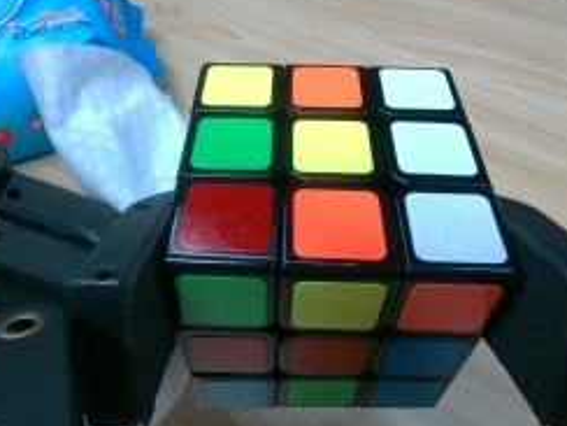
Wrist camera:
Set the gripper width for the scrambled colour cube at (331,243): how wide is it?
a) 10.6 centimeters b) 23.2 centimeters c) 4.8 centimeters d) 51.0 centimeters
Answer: c)
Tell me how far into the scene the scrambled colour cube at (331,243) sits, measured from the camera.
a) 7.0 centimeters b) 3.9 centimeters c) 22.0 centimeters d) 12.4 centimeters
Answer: a)
